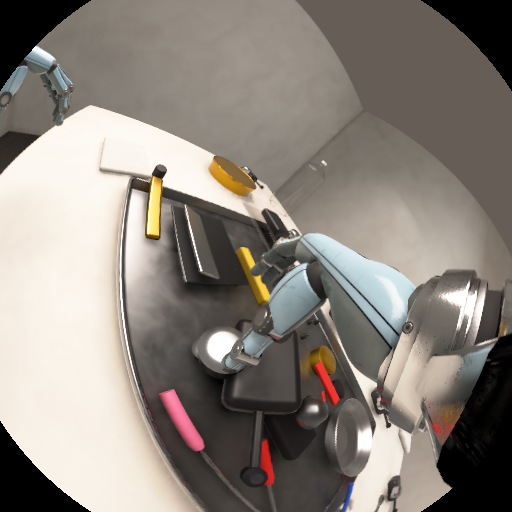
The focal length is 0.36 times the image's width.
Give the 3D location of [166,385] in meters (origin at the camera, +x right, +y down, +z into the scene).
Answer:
(-0.118, 0.171, 0.180)

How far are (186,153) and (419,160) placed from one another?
263.0 centimetres

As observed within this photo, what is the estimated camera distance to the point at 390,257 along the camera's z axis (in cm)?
172.6

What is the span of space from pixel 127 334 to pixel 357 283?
23.5cm

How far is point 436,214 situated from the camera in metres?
1.34

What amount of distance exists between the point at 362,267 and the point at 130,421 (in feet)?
0.92

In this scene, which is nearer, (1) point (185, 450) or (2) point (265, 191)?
(1) point (185, 450)

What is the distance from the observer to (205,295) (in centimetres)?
33.2

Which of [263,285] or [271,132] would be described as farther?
[271,132]

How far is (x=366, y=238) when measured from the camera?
1.95 m

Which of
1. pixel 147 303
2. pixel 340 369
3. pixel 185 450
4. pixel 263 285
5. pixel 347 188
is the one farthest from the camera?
pixel 347 188

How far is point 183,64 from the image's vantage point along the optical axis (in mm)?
940

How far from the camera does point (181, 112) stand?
1.38 meters

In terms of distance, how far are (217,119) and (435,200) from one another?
269.2 cm

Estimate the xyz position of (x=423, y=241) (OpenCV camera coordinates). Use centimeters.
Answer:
(189.0, -16.4, 145.6)

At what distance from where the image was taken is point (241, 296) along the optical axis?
399 millimetres

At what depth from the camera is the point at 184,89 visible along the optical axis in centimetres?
118.0

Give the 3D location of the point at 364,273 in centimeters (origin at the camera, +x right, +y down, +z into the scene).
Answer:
(4.5, 0.7, 6.7)

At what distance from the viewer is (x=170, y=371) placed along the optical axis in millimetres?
198

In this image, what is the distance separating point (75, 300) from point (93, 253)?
0.09 meters

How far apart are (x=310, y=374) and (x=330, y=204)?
235.8 centimetres

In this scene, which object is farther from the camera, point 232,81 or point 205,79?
point 232,81

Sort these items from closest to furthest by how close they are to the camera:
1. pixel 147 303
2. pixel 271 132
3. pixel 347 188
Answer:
pixel 147 303 → pixel 271 132 → pixel 347 188
